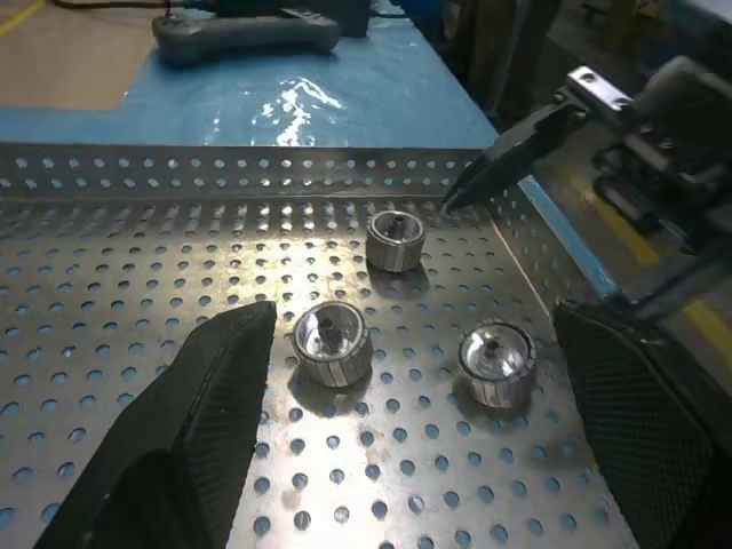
Tell me how far it is between the spot at (178,23) and the spot at (475,382). Give it in centimetres. Round it. Reply in plain English.
About 50 centimetres apart.

How far is the spot at (527,530) from me, looking through this camera? Give it in centimetres. Round it. Reply in plain English.
Its depth is about 17 centimetres.

Relative to the camera, is the spot at (178,23) nearer than the spot at (420,514)? Yes or no?
no

If I'm looking through this camera, how far away is the spot at (33,419)? Give it in centimetres. Round it. Reply in plain English.
Close to 18 centimetres.

At what distance from the camera does the spot at (444,276) appear? Give it in centimetres. Round it. Reply in plain English.
The spot at (444,276) sits about 27 centimetres away.

At what distance from the camera does the spot at (636,380) appear? Give it in centimetres. Round it. Reply in plain English.
That's 7 centimetres.

